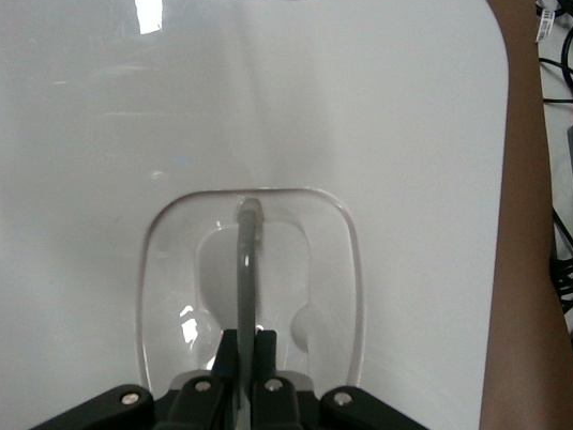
Give the range difference of point <29, 152> relative to point <314, 429>. How much farther point <29, 152> is than point <314, 429> from the camera: 4.1 cm.
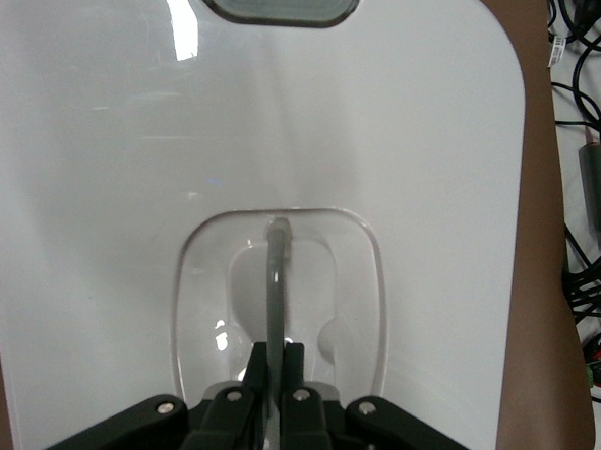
Give the range difference of point <25, 236> relative to point <353, 449>. How much farther point <25, 236> is than point <353, 449> from the camera: 4.6 cm.
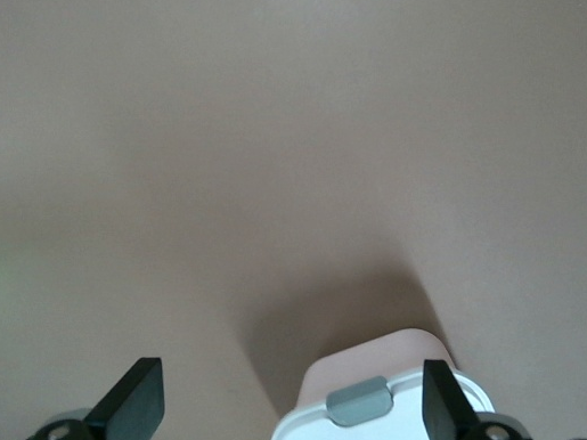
Give the range difference of point <54, 279> relative to point <545, 221>. How much farther point <54, 279> is than point <545, 221> from the camera: 9.7 cm.
